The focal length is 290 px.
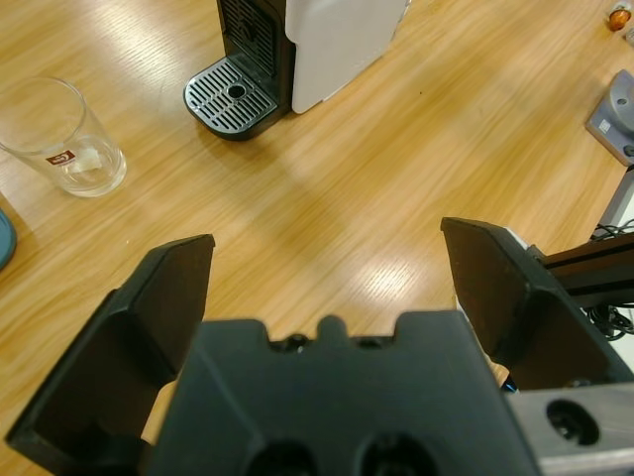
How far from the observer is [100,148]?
0.835 feet

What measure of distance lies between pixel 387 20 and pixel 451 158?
6.99 inches

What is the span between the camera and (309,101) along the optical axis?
345 millimetres

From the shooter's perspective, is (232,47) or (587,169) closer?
(232,47)

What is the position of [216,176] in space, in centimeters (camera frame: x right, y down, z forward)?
(-11.7, -8.8, 32.1)

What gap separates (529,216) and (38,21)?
0.654 meters

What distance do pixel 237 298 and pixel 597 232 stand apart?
1.605 feet

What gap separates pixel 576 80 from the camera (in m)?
0.474

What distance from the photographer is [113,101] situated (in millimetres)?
319

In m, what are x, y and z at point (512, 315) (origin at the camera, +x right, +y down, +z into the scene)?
(0.049, 0.015, 0.076)

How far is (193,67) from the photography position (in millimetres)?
347

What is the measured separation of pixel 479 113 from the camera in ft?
1.359

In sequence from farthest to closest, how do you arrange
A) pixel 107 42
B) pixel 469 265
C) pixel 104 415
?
pixel 107 42 → pixel 469 265 → pixel 104 415

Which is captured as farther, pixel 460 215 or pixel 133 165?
pixel 460 215

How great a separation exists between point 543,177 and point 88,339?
1.686 feet

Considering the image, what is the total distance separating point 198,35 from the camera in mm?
359

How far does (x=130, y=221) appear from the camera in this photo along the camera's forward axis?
293mm

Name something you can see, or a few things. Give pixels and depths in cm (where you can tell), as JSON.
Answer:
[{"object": "clear glass", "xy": [62, 139]}, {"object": "round grated drip tray", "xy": [233, 94], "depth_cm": 32.0}]
